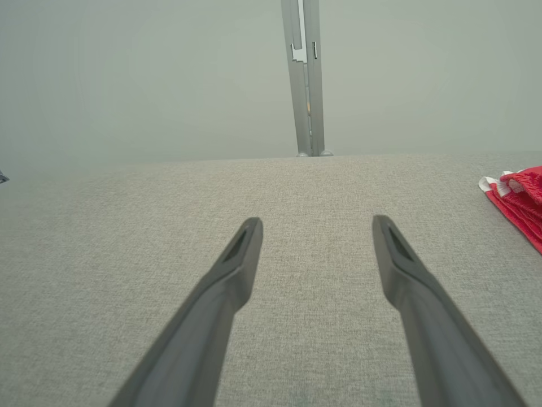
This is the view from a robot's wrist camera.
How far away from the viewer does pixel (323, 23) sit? About 0.588 metres from the camera.
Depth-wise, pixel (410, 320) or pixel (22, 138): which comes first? Pixel (410, 320) is closer to the camera.
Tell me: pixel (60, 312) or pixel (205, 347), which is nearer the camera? Pixel (205, 347) is closer.
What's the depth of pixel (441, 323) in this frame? About 0.061 metres from the camera.
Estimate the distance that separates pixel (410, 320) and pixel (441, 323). My estimate is 0.009 metres.
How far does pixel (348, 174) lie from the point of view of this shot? The camera is 0.365 metres from pixel (348, 174).
